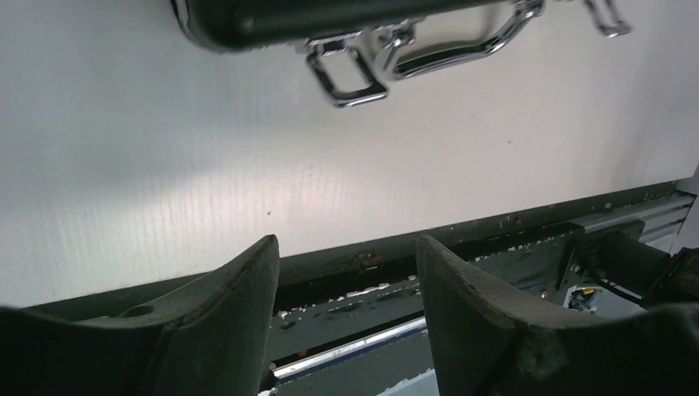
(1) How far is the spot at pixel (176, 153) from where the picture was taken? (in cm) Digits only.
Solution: 17.2
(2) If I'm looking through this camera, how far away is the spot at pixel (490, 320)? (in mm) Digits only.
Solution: 69
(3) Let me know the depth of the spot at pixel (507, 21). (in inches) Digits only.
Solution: 9.9
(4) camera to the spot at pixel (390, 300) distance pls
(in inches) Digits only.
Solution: 11.4
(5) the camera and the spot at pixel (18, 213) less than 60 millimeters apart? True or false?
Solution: False
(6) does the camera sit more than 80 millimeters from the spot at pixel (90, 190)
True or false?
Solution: True
